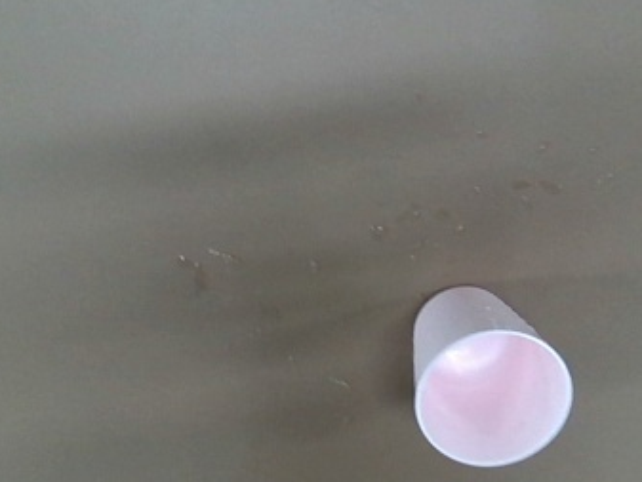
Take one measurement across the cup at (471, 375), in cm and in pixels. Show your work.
Actual size ≈ 9.4 cm
Edges: (415, 319), (543, 447)
Apparent size = √((543 - 415)² + (447 - 319)²) = 181 px
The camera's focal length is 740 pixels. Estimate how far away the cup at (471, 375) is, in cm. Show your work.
Depth = focal length · actual size / apparent size = 740 · 9.4 / 181 = 38.4 cm
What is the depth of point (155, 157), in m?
0.39
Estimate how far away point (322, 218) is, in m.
0.41
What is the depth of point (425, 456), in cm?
46.3
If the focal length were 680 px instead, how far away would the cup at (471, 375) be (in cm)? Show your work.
Depth = focal length · actual size / apparent size = 680 · 9.4 / 181 = 35.3 cm
